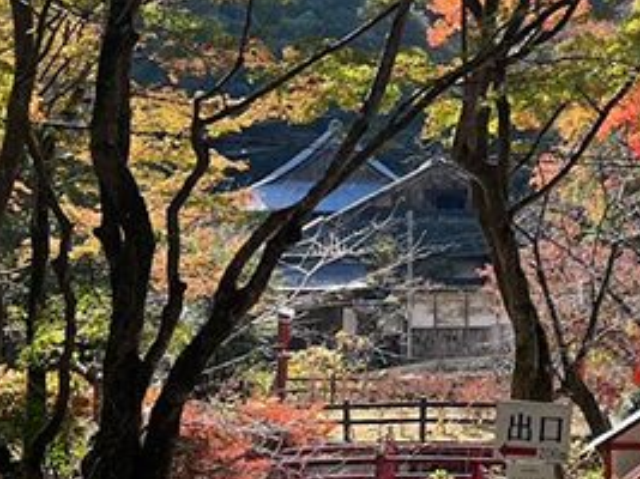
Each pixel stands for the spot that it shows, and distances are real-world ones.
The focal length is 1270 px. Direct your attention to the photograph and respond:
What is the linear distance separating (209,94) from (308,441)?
29.1 ft

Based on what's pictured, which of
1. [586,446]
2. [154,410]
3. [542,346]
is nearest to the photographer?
[154,410]

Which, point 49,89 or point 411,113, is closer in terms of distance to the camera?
point 411,113

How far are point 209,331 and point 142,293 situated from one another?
690mm

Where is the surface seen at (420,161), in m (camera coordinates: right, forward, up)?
(2.77, 34.89, 2.14)

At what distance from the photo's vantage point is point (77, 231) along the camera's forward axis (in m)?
15.5

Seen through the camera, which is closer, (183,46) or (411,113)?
(411,113)

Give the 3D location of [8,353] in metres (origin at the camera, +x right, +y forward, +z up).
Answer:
(-3.50, 15.16, -1.26)

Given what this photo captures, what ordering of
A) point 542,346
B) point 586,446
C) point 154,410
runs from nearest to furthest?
1. point 154,410
2. point 542,346
3. point 586,446

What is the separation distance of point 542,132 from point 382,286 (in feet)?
46.2

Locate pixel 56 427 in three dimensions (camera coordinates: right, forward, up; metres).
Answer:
(-2.21, 11.34, -1.57)

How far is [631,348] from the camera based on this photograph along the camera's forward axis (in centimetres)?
2253

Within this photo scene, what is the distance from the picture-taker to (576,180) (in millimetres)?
19170

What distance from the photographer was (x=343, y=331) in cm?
2679

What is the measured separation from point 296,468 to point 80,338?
707 cm

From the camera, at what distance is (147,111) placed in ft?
44.7

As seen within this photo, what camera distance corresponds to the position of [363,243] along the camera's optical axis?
26.7 metres

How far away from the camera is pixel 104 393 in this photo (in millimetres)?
10155

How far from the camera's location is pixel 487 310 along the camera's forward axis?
3071 centimetres

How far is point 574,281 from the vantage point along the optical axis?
21.4 meters

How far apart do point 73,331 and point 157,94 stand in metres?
3.10

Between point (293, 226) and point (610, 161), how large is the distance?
8.40 m

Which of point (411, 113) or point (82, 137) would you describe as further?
point (82, 137)
